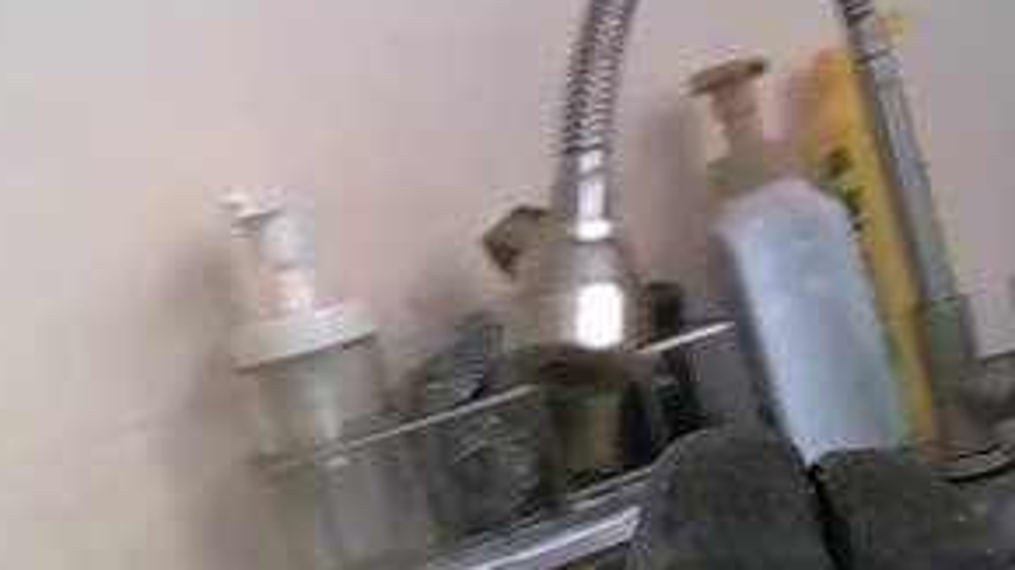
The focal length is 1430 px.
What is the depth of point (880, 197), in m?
0.633
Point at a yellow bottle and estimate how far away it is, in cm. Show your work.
Position in the image: (834, 152)
Edge pixels: (815, 60), (925, 443)
Span in pixels = √((925 − 815)² + (443 − 60)²) = 398 px
True span ≈ 18.4 cm
Depth = focal length × true span / span in pixels = 1430 × 18.4 / 398 = 66.1 cm
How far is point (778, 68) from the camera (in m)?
0.669
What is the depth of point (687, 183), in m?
0.648
